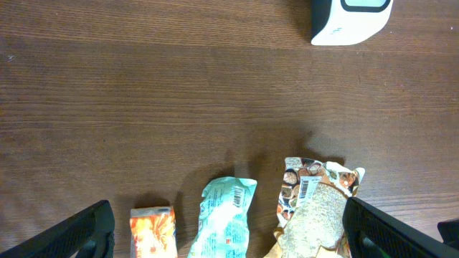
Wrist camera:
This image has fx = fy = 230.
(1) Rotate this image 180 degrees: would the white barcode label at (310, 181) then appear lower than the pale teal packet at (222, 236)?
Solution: yes
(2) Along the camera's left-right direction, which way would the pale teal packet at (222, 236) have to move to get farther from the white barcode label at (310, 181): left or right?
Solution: left
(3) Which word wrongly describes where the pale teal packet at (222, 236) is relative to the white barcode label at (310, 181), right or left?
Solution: right
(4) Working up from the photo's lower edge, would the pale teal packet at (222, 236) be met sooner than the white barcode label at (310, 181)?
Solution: yes
